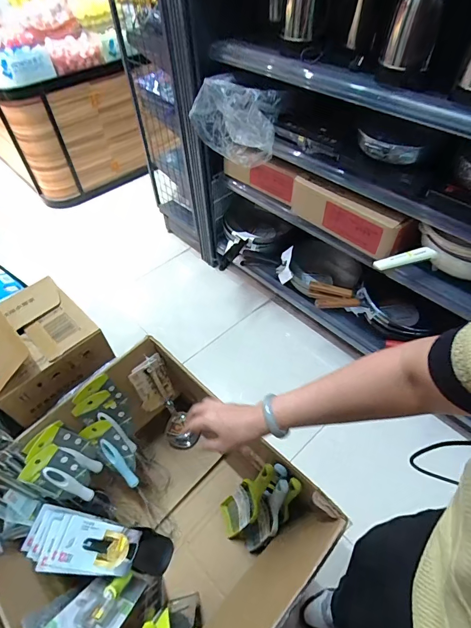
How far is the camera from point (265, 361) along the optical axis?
163.1 centimetres

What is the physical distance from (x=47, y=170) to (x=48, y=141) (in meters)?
0.17

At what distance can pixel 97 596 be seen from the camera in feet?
2.06

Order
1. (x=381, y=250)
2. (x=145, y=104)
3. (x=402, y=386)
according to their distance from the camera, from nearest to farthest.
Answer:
(x=402, y=386), (x=381, y=250), (x=145, y=104)

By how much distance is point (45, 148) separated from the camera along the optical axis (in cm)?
206.2

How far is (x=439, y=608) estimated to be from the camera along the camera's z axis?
295 mm

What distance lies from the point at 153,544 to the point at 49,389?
36.8 centimetres

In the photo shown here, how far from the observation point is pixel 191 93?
1274mm

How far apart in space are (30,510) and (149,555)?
241 mm

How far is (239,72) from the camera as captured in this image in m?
1.22

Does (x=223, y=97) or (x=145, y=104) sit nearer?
(x=223, y=97)

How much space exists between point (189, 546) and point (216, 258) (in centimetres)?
135.4

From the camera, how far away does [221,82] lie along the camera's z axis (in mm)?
1203

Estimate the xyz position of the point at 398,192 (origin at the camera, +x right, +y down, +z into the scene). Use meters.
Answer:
(0.459, -0.343, 1.032)

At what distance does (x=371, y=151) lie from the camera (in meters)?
1.00

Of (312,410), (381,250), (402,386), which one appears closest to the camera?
(402,386)

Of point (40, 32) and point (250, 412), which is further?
point (40, 32)

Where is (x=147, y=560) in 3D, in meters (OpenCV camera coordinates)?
(-0.171, 0.478, 0.710)

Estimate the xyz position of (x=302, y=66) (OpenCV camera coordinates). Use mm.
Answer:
(194, -722, 1068)

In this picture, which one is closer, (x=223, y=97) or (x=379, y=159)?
(x=379, y=159)

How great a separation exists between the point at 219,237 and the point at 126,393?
47.04 inches

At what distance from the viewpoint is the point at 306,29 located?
116.3cm

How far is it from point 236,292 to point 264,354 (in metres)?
0.38
